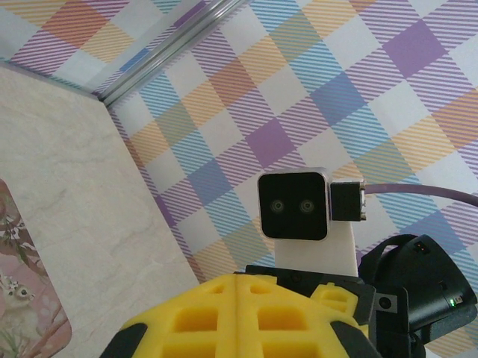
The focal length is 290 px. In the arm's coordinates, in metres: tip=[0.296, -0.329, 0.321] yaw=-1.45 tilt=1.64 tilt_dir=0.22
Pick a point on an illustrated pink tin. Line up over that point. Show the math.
Illustrated pink tin: at (22, 294)
Spot straight below the gripper: below the image
Gap right in the image ≈ -0.017 m
Gap up in the image ≈ 0.124 m
Image right, in the arm's axes = (cos(yaw), sin(yaw)) = (cos(-1.45), sin(-1.45)) = (0.121, -0.993)
Image up, in the arm's axes = (-sin(yaw), cos(yaw)) = (0.993, 0.121)
Move = gap right × image right + gap up × image up = -0.017 × (0.121, -0.993) + 0.124 × (0.993, 0.121) = (0.121, 0.032) m
Target = tip + move = (0.296, -0.329) + (0.121, 0.032) = (0.417, -0.297) m
Length of the move = √(0.121² + 0.032²) = 0.125 m
Lined up already (within 0.02 m)? 0.125 ≥ 0.02, so no
